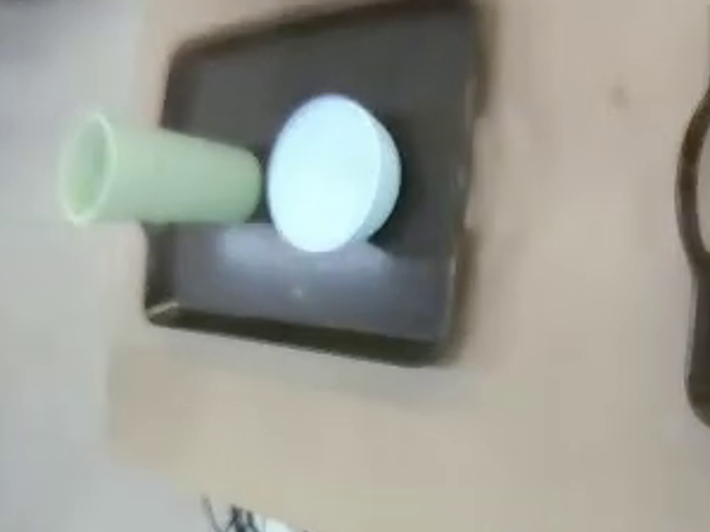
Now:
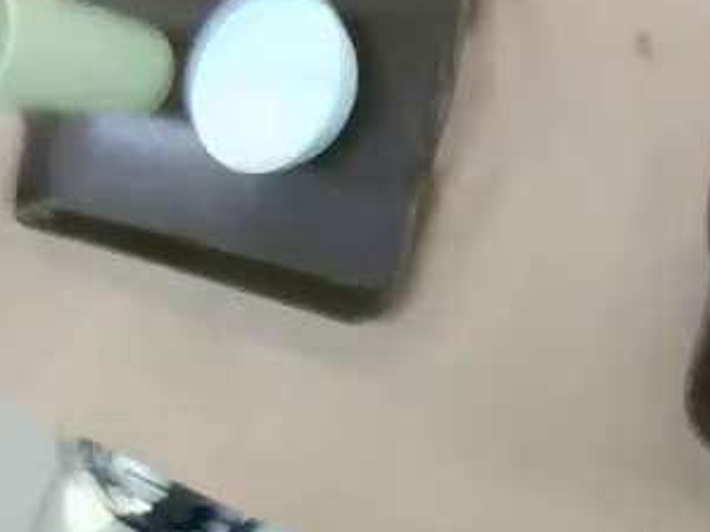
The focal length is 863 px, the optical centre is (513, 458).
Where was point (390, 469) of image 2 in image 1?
[463, 491]
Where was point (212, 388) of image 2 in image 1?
[318, 444]
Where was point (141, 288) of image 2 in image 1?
[255, 368]
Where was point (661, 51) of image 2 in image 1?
[630, 97]
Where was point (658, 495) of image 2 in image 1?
[682, 480]
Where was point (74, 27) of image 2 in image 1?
[168, 154]
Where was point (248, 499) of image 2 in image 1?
out of view
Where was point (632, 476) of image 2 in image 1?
[658, 466]
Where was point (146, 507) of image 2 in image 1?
out of view
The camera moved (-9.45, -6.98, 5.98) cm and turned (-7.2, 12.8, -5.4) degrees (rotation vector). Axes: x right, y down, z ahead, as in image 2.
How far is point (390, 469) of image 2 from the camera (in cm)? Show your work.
Match in image 1: (463, 491)
Lens distortion: small
Corrected for the turn = (463, 491) rotated by (7.2, -12.8, 5.4) degrees = (265, 367)
Shift in x = 265 − 390 = -125 px
Pixels from centre = 265 − 513 = -248 px
Depth = (focal length × move right − pixels from centre × move ahead) / shift = (863 × (-9.45) − (-248) × 5.98) / (-125) = (-8155.35 − (-1483.04)) / (-125) = -6672.31 / (-125) = 53.4 cm
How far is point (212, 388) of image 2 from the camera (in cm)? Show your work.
Match in image 1: (318, 444)
Lens distortion: too large to triangulate
Estimated depth ≈ 58.8 cm
